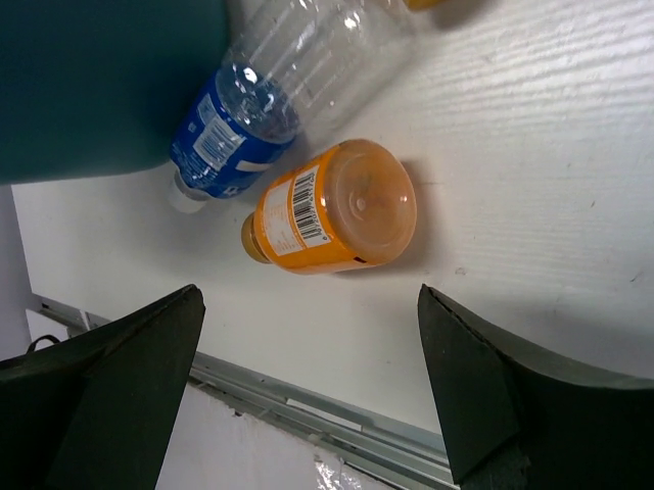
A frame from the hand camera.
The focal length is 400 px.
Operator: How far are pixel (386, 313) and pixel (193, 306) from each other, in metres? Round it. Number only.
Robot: 0.15
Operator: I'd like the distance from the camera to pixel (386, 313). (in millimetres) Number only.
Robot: 257
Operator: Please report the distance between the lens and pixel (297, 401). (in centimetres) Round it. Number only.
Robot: 33
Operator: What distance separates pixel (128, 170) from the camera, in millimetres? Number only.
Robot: 304
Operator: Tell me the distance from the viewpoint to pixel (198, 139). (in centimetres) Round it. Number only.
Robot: 25
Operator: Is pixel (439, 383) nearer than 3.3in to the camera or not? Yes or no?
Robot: No.
